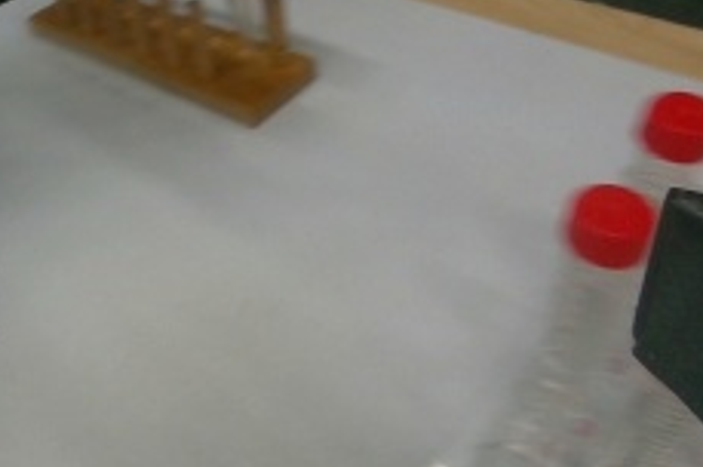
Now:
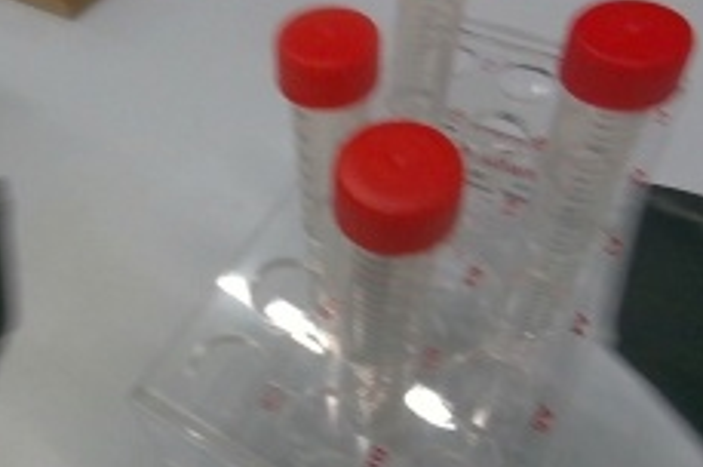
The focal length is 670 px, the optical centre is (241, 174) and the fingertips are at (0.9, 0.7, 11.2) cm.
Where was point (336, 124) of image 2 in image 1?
[615, 279]
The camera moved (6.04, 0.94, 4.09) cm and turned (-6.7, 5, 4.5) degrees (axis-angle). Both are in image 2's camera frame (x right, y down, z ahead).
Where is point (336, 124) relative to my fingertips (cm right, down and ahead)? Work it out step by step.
Match in image 1: (615, 279)
Lens distortion: small
Without the rotation = (615, 279) rotated by (6.7, -5, -4.5) degrees = (543, 171)
Disparity in x = 543 − 336 = 207 px
Pixels from centre = 543 − 241 = 302 px
Depth = (focal length × move right − pixels from centre × move ahead) / disparity = (670 × 6.04 − 302 × 4.09) / 207 = (4046.8 − 1235.18) / 207 = 2811.62 / 207 = 13.6 cm
Right of the camera = (x − centre x) × depth / focal length = (336 − 241) × 13.6 / 670 = 1.9 cm
Down from the camera = (y − centre y) × depth / focal length = (124 − 174) × 13.6 / 670 = -1.0 cm
From the fingertips = (right, down, depth) − fingertips = (1.9, -1.0, 13.6) − (0.9, 0.7, 11.2) = (1.0, -1.7, 2.4) cm
Between the fingers? no
